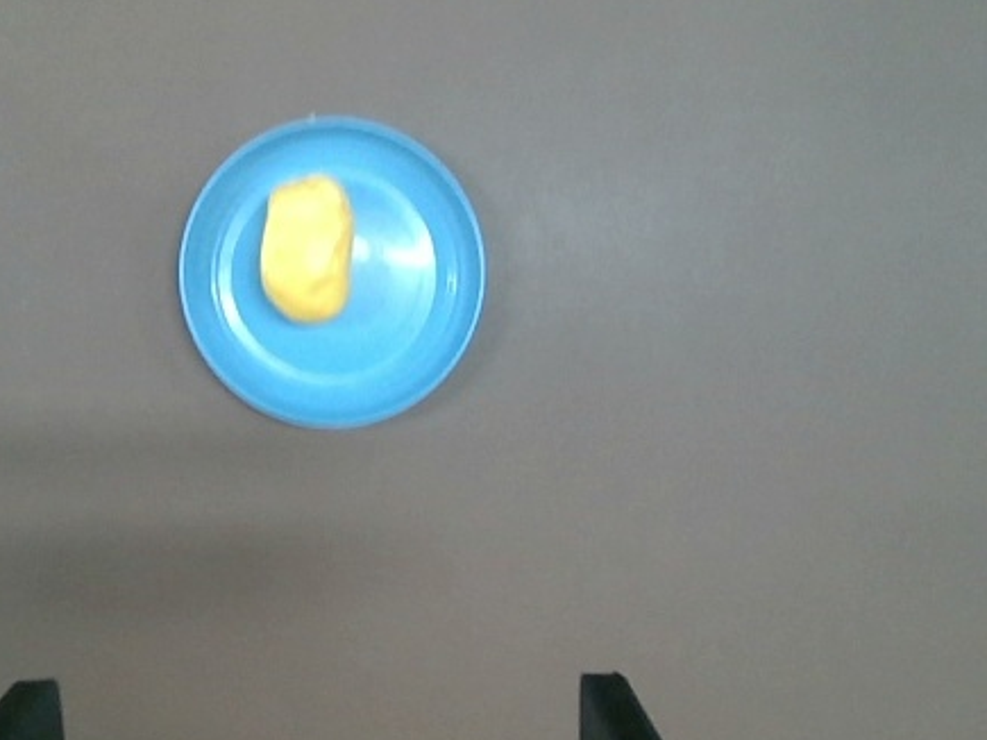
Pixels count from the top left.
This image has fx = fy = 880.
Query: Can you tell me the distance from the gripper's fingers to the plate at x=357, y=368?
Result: 42.8 cm.
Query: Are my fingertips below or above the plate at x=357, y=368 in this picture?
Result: Below.
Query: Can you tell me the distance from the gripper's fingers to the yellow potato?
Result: 40.7 cm.
